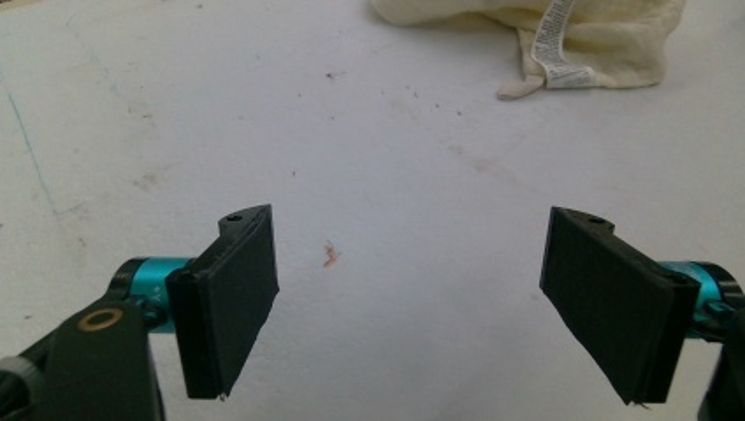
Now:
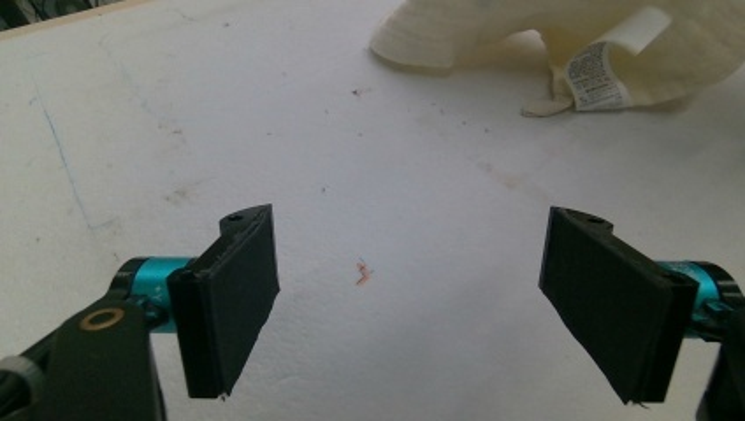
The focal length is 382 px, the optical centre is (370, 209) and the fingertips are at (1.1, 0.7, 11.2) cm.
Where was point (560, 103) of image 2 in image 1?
[531, 84]
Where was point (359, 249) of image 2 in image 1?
[327, 232]
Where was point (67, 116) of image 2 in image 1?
[33, 100]
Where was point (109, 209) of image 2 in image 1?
[76, 194]
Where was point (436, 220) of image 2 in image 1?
[406, 203]
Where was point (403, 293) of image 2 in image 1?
[370, 275]
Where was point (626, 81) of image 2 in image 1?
[590, 64]
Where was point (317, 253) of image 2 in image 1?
[285, 236]
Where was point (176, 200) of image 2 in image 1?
[145, 185]
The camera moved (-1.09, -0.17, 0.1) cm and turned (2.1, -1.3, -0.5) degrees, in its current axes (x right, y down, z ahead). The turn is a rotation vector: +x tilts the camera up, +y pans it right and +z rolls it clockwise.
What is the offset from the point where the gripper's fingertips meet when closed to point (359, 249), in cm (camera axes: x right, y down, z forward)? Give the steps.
Match in image 1: (327, 232)
Lens distortion: small
Without the rotation = (327, 232) rotated by (-2.1, 1.3, 0.5) degrees = (335, 246)
Shift in x = 335 - 359 = -24 px
Pixels from centre = 335 - 370 = -35 px
Depth = (focal length * move right - pixels from centre * move ahead) / shift = (382 * (-1.09) - (-35) * 0.1) / (-24) = (-416.38 - (-3.5)) / (-24) = -412.88 / (-24) = 17.2 cm
Right of the camera = (x - centre x) * depth / focal length = (359 - 370) * 17.2 / 382 = -0.5 cm
Down from the camera = (y - centre y) * depth / focal length = (249 - 209) * 17.2 / 382 = 1.8 cm
From the fingertips = (right, down, depth) - fingertips = (-0.5, 1.8, 17.2) - (1.1, 0.7, 11.2) = (-1.6, 1.1, 6.0) cm
Would the fingertips close on that exact spot? no
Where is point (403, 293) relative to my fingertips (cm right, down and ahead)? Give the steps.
Match in image 1: (370, 275)
Lens distortion: small
Without the rotation = (370, 275) rotated by (-2.1, 1.3, 0.5) degrees = (378, 290)
Shift in x = 378 - 403 = -25 px
Pixels from centre = 378 - 370 = 8 px
Depth = (focal length * move right - pixels from centre * move ahead) / shift = (382 * (-1.09) - 8 * 0.1) / (-25) = (-416.38 - 0.8) / (-25) = -417.18 / (-25) = 16.7 cm
Right of the camera = (x - centre x) * depth / focal length = (403 - 370) * 16.7 / 382 = 1.4 cm
Down from the camera = (y - centre y) * depth / focal length = (293 - 209) * 16.7 / 382 = 3.7 cm
From the fingertips = (right, down, depth) - fingertips = (1.4, 3.7, 16.7) - (1.1, 0.7, 11.2) = (0.3, 3.0, 5.5) cm
Would the fingertips close on that exact spot? no
